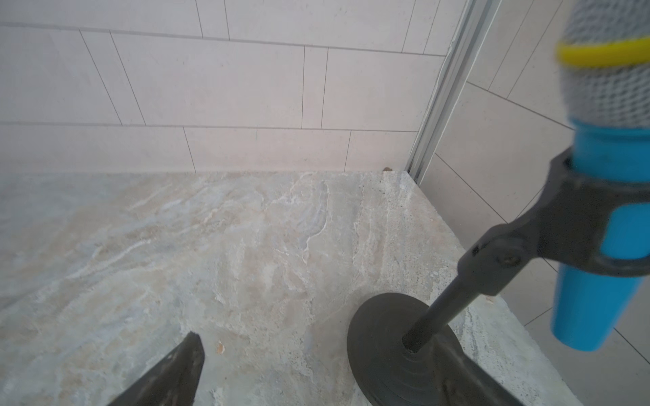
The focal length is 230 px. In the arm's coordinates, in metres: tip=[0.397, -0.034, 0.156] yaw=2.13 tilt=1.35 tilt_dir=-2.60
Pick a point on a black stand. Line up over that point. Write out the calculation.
Black stand: pixel (393, 344)
Going straight down, the gripper lands: below the image
Error right in the image ≈ 0.087 m
Error up in the image ≈ 0.060 m
Image right, in the arm's axes = (cos(yaw), sin(yaw)) = (cos(2.13), sin(2.13)) = (-0.531, 0.848)
Image up, in the arm's axes = (-sin(yaw), cos(yaw)) = (-0.848, -0.531)
Move = error right × image right + error up × image up = 0.087 × (-0.531, 0.848) + 0.060 × (-0.848, -0.531) = (-0.097, 0.042) m
New position = tip + move = (0.397, -0.034) + (-0.097, 0.042) = (0.300, 0.008) m
Length of the move = √((-0.097)² + 0.042²) = 0.106 m
Lined up before moving (within 0.02 m)? 0.106 ≥ 0.02, so no
